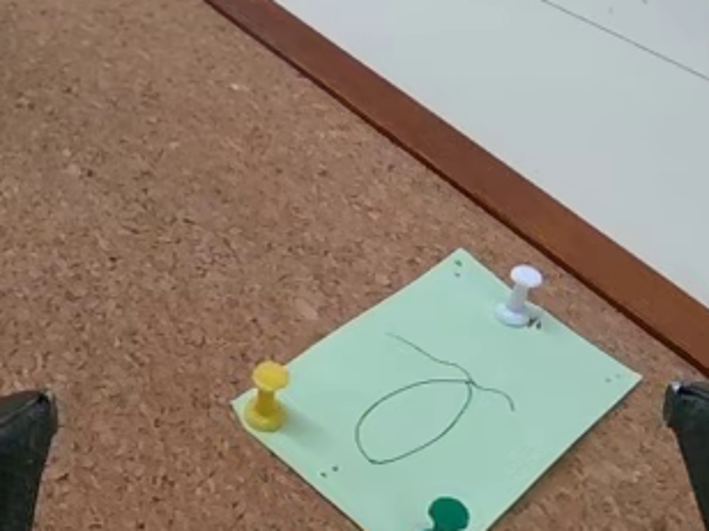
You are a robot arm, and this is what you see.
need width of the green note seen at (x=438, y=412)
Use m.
0.049 meters
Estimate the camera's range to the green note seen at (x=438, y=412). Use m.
0.178 meters
